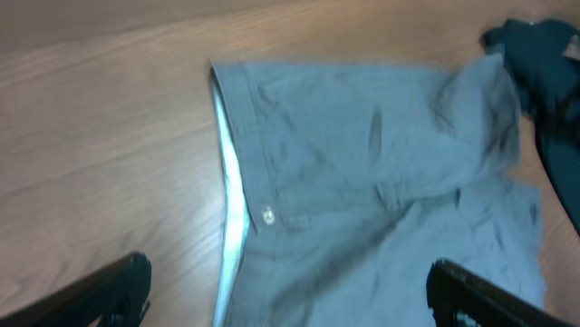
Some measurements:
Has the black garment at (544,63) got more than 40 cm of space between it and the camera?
Yes.
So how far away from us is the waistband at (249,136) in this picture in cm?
39.0 cm.
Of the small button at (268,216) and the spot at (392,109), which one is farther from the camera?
The spot at (392,109).
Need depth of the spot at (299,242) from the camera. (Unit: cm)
37.4 cm.
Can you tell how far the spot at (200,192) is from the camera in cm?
35.6 cm.
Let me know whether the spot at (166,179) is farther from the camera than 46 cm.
No.
